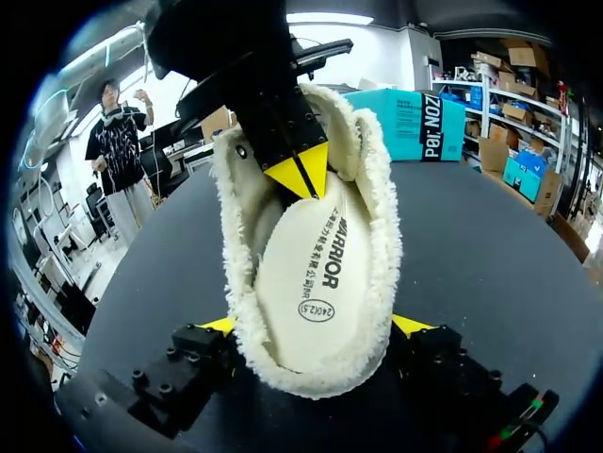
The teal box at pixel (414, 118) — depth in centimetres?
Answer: 28.1 cm
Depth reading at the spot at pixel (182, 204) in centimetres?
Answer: 30.0 cm
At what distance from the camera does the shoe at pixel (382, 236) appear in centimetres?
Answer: 8.0 cm
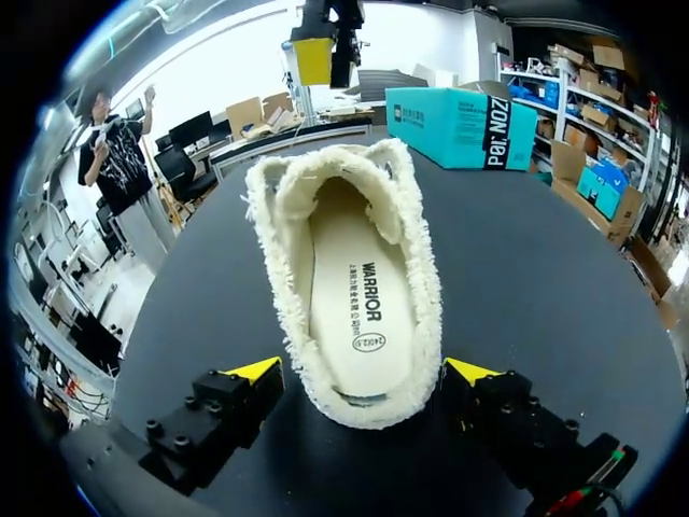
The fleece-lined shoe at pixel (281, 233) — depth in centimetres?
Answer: 10.9 cm
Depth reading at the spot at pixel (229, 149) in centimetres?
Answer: 103.5 cm
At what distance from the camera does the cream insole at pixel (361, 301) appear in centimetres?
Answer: 11.3 cm
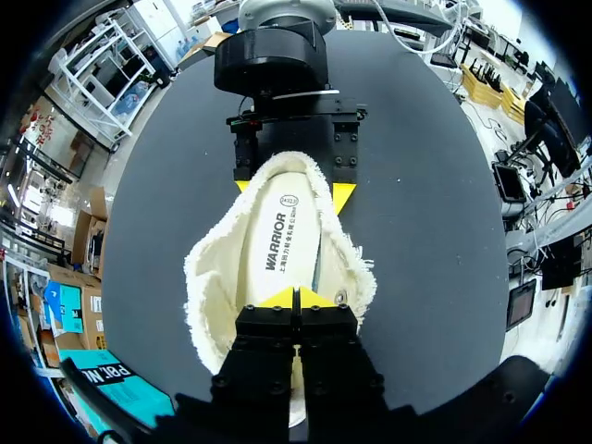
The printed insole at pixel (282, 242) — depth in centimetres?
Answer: 15.6 cm
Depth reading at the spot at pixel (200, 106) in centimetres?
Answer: 30.2 cm
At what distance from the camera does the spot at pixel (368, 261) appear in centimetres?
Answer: 17.1 cm
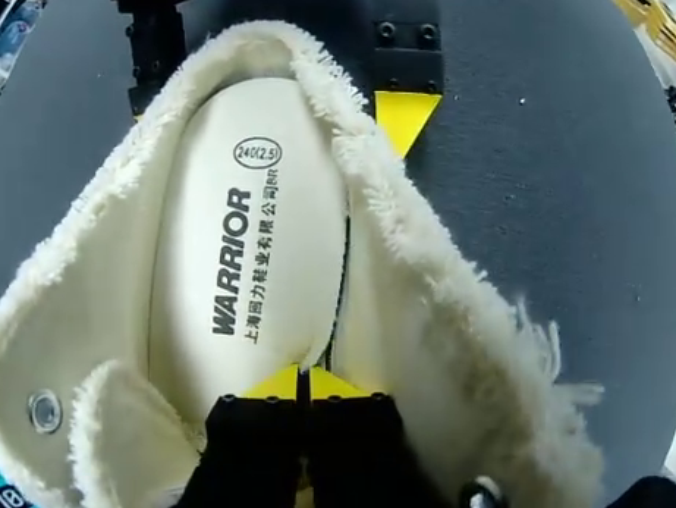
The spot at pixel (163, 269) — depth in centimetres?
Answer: 9.6 cm
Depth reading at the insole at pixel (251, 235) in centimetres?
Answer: 10.0 cm
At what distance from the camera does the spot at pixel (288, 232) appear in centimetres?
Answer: 10.0 cm
